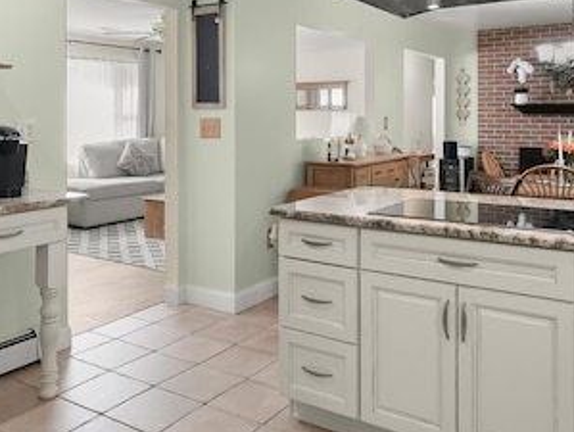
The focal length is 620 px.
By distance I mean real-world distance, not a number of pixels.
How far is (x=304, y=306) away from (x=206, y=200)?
172cm

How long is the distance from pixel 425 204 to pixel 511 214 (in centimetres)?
36

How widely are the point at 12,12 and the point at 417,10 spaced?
201cm

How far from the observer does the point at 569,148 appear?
472 centimetres

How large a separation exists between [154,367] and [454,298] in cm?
169

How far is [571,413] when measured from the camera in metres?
2.04

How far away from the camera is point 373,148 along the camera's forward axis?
566cm

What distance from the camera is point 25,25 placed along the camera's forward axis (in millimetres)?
3053

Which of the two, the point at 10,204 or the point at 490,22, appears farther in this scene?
the point at 490,22

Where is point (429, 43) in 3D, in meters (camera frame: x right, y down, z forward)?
(1.65, -2.02, 7.00)

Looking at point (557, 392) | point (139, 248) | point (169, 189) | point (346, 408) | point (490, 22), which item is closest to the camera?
point (557, 392)

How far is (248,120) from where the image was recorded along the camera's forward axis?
4.05 metres

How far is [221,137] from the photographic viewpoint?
3.98 meters

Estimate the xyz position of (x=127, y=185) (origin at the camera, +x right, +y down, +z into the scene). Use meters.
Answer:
(-1.85, -0.38, 7.11)

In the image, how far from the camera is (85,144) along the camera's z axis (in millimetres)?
7617

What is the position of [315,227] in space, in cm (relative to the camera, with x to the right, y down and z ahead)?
(11, 3, 247)

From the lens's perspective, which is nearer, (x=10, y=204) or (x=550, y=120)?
(x=10, y=204)

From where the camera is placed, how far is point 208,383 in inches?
121

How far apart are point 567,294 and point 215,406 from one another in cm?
157

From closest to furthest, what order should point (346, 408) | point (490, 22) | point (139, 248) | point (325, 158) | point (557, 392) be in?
point (557, 392)
point (346, 408)
point (325, 158)
point (139, 248)
point (490, 22)

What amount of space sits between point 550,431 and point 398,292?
0.62 meters

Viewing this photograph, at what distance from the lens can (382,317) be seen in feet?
7.73

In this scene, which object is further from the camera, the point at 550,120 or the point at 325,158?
the point at 550,120
